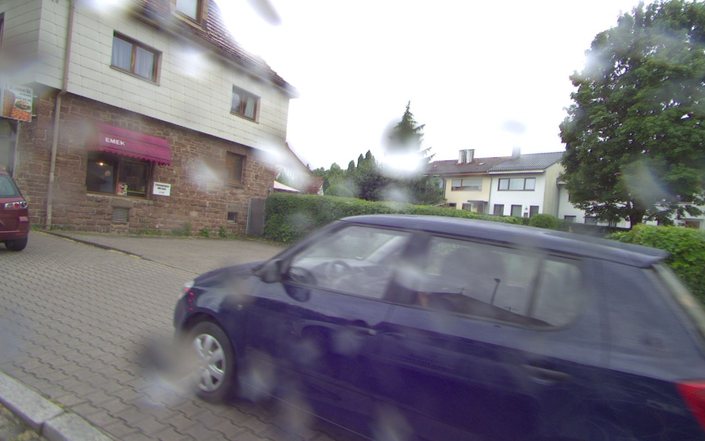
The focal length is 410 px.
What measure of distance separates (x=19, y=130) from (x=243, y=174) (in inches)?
294

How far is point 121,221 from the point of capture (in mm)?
13719

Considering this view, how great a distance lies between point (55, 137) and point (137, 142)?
2058mm

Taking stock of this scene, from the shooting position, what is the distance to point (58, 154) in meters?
12.1

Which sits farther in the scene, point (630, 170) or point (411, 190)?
point (411, 190)

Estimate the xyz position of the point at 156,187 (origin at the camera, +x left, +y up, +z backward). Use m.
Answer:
(6.78, 1.11, -14.70)

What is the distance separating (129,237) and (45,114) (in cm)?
385

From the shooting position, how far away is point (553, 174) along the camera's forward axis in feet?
132

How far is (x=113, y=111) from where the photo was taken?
526 inches

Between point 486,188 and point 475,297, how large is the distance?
43882mm

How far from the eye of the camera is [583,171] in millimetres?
24667

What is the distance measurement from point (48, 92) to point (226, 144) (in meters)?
6.17

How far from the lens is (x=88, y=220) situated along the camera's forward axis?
42.0 feet

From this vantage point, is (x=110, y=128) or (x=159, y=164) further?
(x=159, y=164)

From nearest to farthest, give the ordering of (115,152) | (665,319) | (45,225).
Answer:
(665,319) → (45,225) → (115,152)

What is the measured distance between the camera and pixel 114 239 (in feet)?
39.0

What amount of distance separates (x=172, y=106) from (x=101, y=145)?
3.11 meters

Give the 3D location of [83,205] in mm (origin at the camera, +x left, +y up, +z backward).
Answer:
(7965, 418, -12666)

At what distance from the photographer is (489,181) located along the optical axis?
1728 inches

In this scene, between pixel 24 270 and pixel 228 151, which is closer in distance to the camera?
pixel 24 270

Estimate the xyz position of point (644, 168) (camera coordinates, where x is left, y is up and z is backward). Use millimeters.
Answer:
(-15528, 2643, -21266)

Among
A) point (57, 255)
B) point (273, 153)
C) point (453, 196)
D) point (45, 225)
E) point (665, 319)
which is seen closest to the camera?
point (665, 319)

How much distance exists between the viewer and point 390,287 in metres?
3.67
